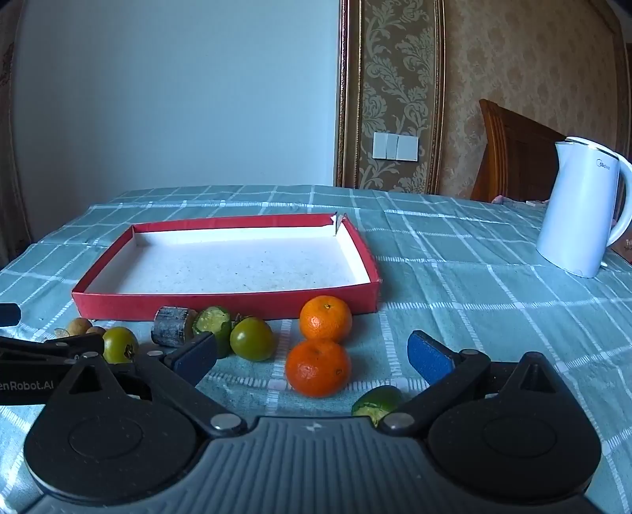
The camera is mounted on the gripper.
(1) the depth at point column 74, row 275 (mm)? Format: JSON
Solution: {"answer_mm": 317}
(2) Tell me the distance from the viewpoint to point column 211, row 167. Answer in mm. Format: JSON
Solution: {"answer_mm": 891}
(3) Do you think point column 476, row 340 or point column 294, row 57 is closer to the camera? Format: JSON
Solution: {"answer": "point column 476, row 340"}
(4) Order point column 164, row 235 and point column 90, row 417 by distance to the camera: which is closest? Format: JSON
Solution: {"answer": "point column 90, row 417"}
(5) Depth reading at point column 356, row 162 (mm)? Format: JSON
Solution: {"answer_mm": 910}
